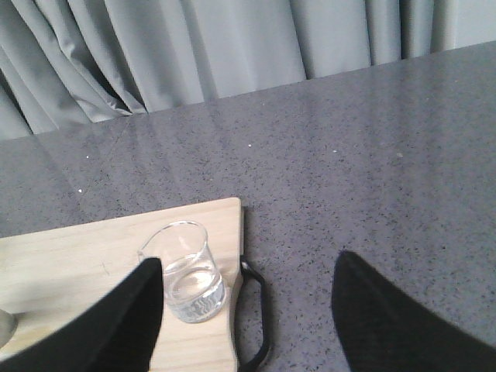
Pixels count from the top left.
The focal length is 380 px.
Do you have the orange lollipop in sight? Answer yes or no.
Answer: no
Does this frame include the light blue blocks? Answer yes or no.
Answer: no
Where in the image do you see a black handle, and how far from the camera (in cm)?
Answer: <265, 310>, 28cm
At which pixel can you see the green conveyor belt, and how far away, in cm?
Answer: I don't see the green conveyor belt anywhere in the frame.
